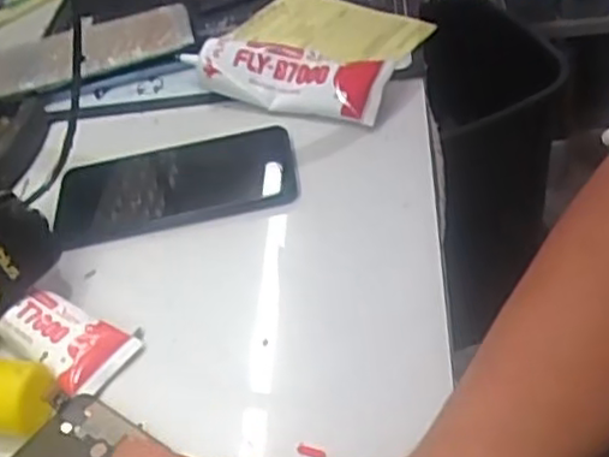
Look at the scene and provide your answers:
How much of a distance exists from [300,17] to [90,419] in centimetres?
40.4

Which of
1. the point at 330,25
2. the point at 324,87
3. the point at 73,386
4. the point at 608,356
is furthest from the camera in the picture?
the point at 330,25

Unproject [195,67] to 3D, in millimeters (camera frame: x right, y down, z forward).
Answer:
(-86, -127, 612)

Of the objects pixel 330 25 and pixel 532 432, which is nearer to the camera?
pixel 532 432

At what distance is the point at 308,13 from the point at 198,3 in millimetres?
111

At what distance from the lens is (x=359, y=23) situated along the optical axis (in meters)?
0.636

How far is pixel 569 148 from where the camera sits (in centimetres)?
157.8

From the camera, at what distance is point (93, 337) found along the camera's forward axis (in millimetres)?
432

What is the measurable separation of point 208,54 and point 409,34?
0.516ft

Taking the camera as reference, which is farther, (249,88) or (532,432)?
(249,88)

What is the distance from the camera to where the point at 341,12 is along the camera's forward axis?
65.3cm

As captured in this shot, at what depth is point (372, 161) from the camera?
545 mm

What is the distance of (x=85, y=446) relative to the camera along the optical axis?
15.31 inches

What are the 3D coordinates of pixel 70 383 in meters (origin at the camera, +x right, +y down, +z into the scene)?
(-0.122, 0.080, 0.416)

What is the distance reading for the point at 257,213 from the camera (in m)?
0.501

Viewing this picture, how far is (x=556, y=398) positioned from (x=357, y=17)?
41.5cm

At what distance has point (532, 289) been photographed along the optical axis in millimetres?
359

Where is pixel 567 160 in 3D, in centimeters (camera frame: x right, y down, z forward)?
(53.8, -13.9, 158.3)

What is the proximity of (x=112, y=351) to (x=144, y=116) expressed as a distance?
23.6cm

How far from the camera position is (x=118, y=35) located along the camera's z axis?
0.661 metres

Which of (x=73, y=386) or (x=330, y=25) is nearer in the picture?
(x=73, y=386)

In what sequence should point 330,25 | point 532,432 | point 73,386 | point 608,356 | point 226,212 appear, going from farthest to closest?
point 330,25 > point 226,212 > point 73,386 > point 608,356 > point 532,432

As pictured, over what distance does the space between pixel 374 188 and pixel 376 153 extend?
3.5 cm
